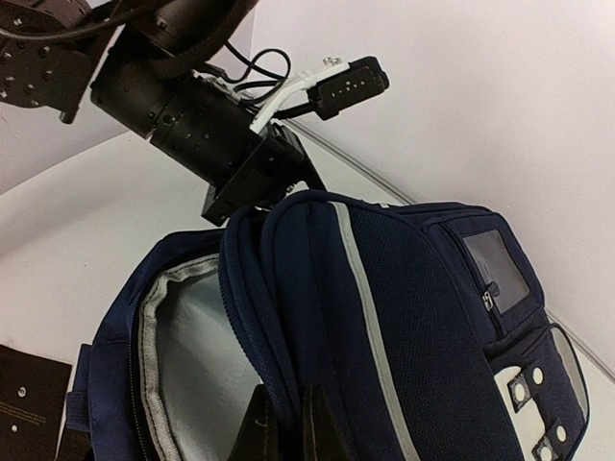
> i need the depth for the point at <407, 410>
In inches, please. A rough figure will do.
5
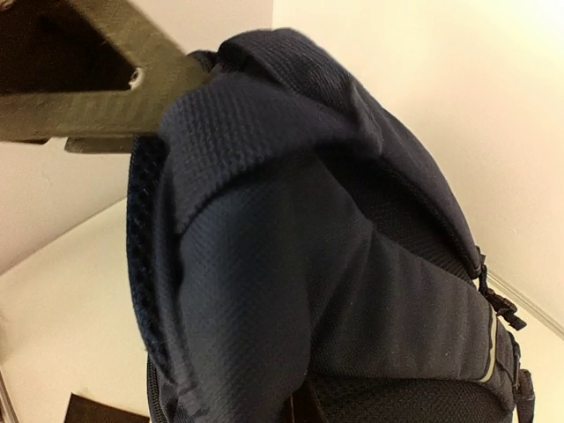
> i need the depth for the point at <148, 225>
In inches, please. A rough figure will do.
3
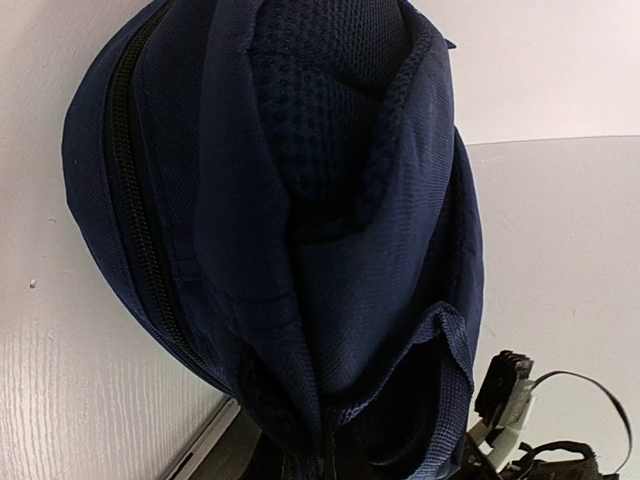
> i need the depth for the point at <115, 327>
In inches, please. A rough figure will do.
7
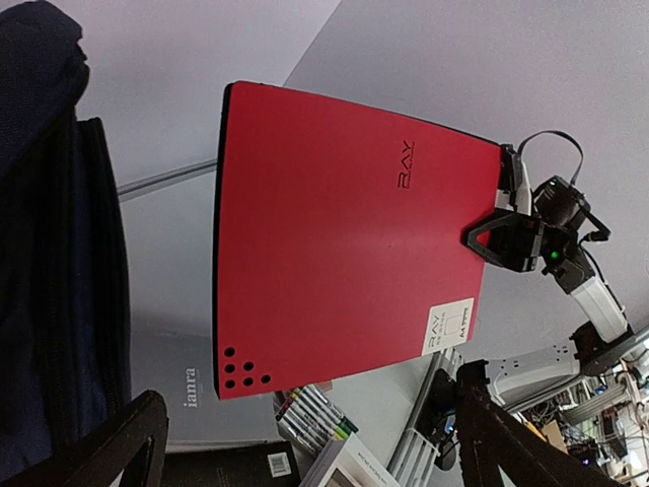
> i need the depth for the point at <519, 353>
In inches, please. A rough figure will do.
29
